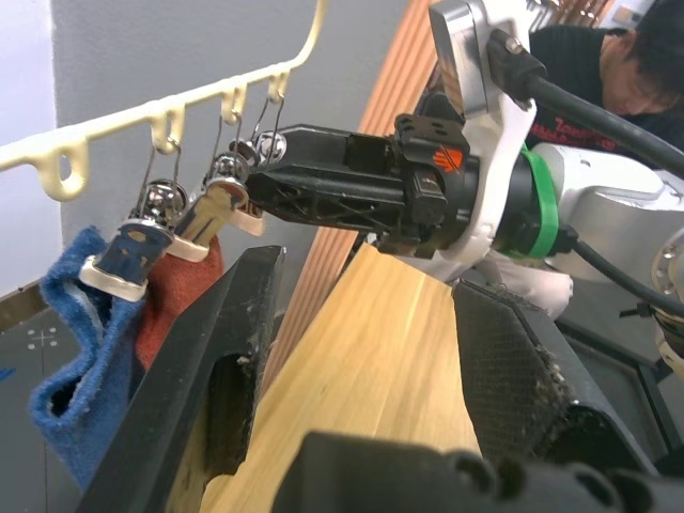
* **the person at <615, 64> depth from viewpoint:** 33.8 in
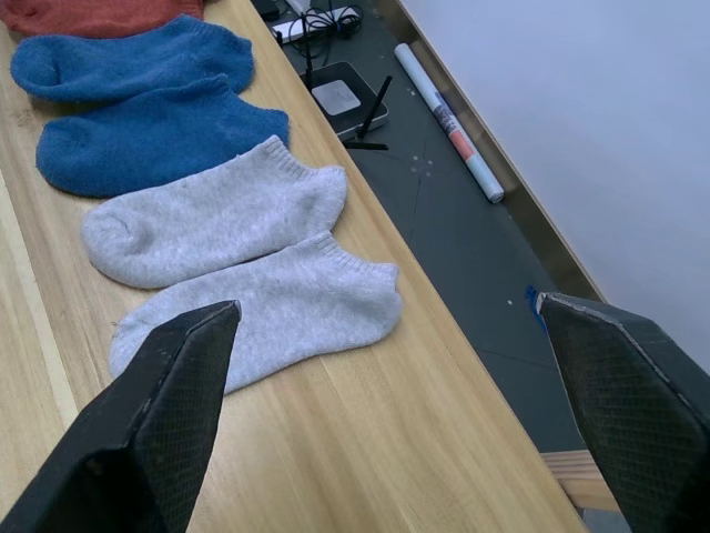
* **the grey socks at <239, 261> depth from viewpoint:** 12.7 in
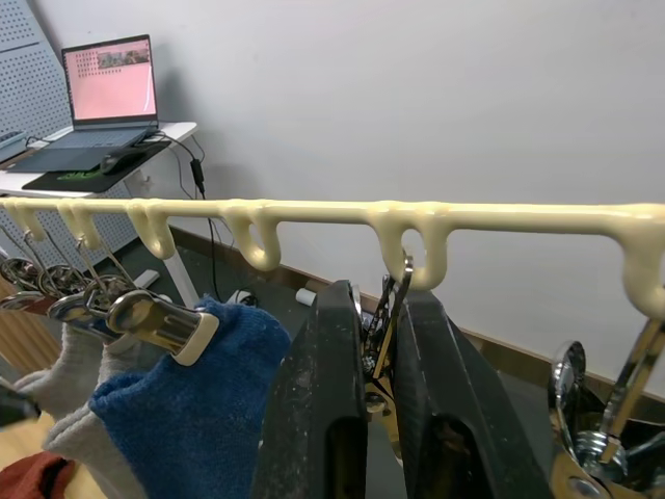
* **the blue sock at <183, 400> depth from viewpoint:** 5.8 in
